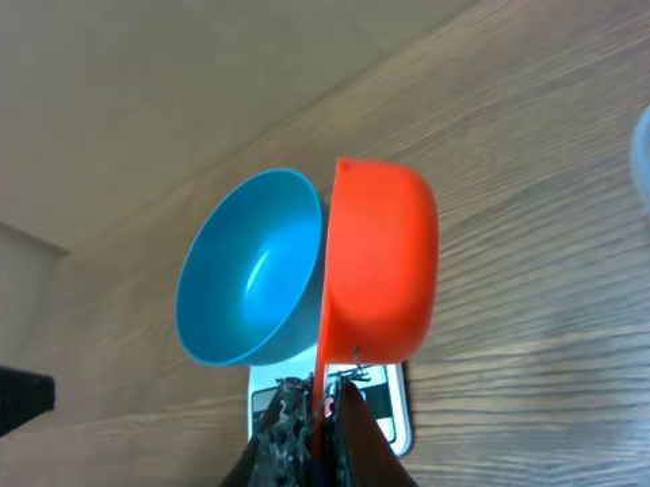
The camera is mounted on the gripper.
The surface at <522, 58> sits 39.4 cm from the camera.
The surface at <172, 234> sits 68.5 cm from the camera.
The surface at <622, 447> sits 23.4 cm from the camera.
The surface at <179, 346> sits 54.0 cm from the camera.
The surface at <251, 37> sits 52.0 cm from the camera.
The surface at <438, 332> sits 33.2 cm from the camera.
